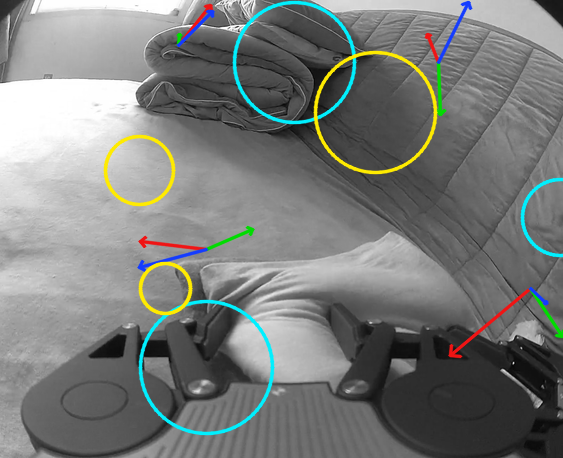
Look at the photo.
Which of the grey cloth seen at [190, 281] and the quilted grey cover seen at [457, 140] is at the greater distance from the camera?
The quilted grey cover
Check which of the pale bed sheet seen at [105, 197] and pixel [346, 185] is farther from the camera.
Pixel [346, 185]
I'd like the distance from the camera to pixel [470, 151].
407 millimeters
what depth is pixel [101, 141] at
340 millimeters
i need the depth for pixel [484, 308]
323 millimeters
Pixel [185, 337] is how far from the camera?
89 millimeters
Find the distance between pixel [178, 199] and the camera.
293 millimeters
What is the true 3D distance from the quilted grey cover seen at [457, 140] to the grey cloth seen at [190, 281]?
570 millimeters
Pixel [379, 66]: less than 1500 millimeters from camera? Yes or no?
Yes
